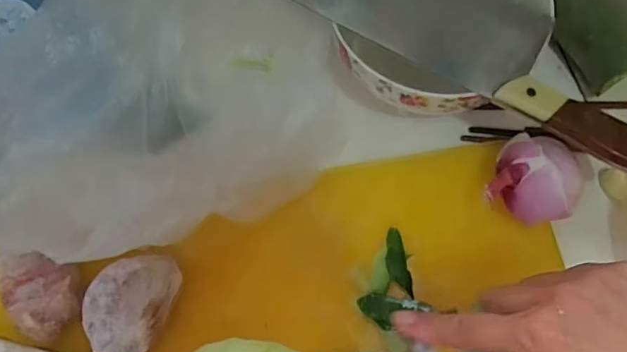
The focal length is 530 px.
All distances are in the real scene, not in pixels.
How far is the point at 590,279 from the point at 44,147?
32.2 cm

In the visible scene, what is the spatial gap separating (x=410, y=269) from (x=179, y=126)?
0.21m

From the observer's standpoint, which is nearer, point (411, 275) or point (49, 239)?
point (49, 239)

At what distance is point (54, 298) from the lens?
375 mm

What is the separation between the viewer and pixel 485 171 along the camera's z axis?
17.42 inches

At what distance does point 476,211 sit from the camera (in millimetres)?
430

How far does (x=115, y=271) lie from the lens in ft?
1.19

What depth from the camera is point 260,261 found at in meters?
0.41

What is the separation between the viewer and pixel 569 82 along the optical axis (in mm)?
477

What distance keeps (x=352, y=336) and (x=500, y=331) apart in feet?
0.49

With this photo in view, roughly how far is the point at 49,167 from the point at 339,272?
0.21 metres

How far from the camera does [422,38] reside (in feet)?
1.31

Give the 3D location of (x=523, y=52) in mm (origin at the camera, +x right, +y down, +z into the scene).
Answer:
(158, -93, 388)

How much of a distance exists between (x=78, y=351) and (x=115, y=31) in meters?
0.22

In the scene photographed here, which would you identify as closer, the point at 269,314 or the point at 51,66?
the point at 51,66

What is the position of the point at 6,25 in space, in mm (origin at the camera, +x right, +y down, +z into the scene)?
(-196, -97, 353)

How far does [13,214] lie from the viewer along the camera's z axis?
33.4 centimetres

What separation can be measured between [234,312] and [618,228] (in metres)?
0.32

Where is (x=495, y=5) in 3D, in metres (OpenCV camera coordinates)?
(0.141, -0.133, 0.401)

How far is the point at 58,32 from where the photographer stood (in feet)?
1.13

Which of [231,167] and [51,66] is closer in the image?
[51,66]
